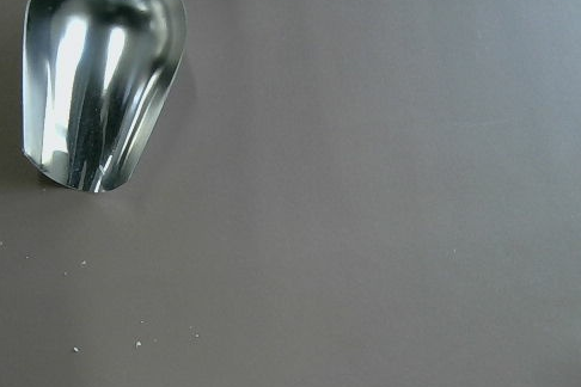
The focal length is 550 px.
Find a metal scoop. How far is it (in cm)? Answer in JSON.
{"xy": [105, 25], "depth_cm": 34.6}
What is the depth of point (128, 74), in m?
0.35
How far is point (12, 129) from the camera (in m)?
0.36
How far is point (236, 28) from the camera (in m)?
0.38
